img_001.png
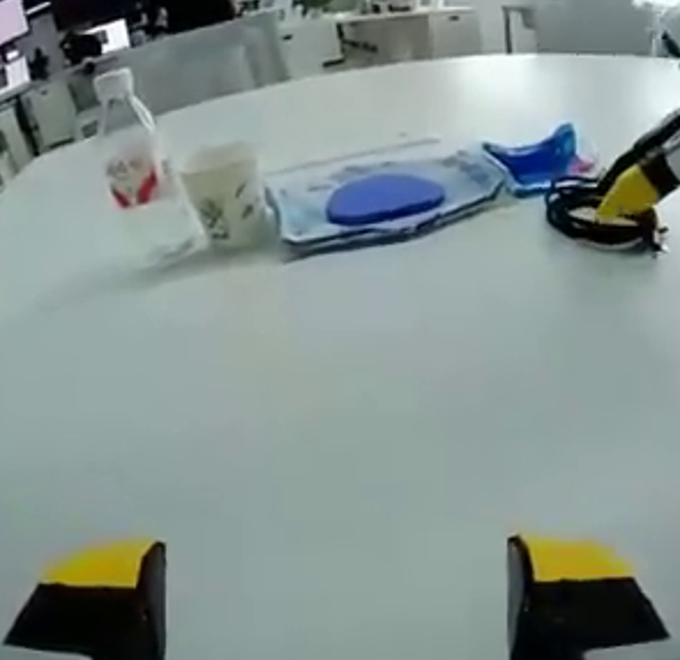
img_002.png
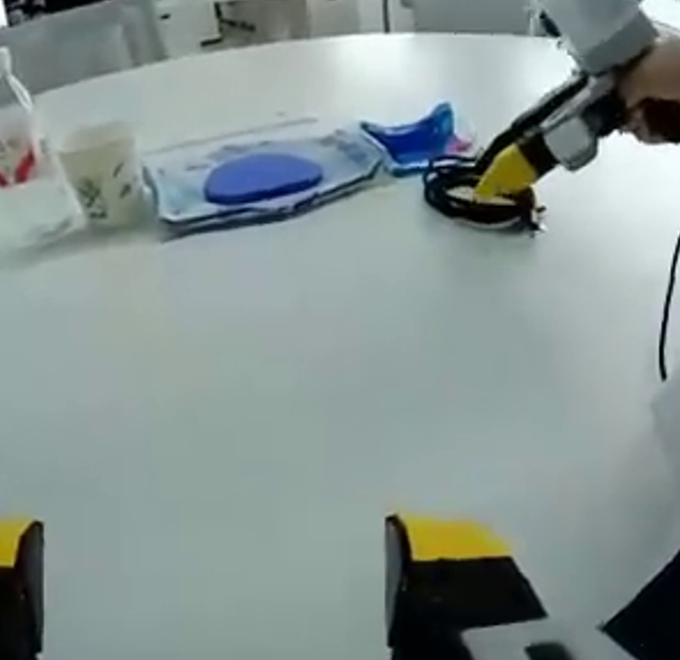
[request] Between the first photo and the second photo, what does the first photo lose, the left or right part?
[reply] right
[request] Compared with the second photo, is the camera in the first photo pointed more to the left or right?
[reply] left
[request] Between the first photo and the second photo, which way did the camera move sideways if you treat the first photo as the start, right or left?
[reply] right
